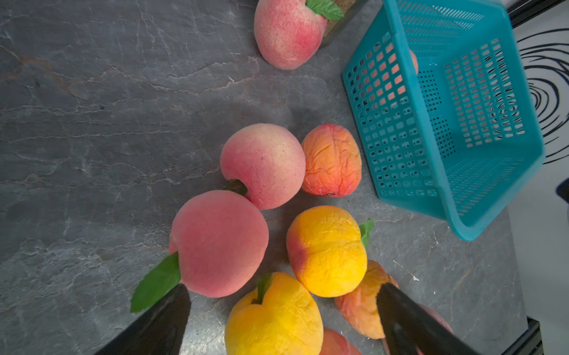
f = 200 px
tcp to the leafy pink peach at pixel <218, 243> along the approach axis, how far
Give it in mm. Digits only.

32

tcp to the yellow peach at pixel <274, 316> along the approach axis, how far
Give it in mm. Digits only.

23

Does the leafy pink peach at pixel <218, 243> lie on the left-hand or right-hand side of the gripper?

left

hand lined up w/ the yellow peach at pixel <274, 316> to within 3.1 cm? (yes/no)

No

